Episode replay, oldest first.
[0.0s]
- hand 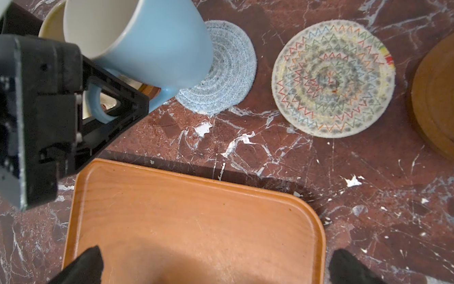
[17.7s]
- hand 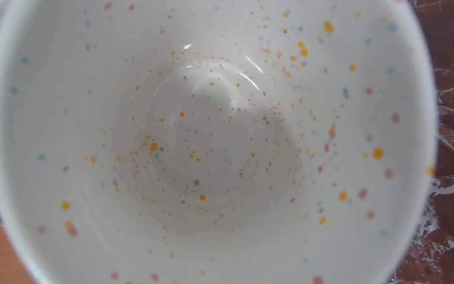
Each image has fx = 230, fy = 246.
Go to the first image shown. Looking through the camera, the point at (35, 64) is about 0.086 metres away.
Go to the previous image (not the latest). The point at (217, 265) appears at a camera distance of 0.250 metres.
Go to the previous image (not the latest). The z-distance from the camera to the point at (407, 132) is 0.210 metres.
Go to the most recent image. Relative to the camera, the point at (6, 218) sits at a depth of 0.041 metres.
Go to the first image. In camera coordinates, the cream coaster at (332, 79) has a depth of 0.223 metres.
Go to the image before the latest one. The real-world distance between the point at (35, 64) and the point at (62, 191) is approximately 0.311 metres.
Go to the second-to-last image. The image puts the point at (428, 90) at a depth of 0.198 metres.
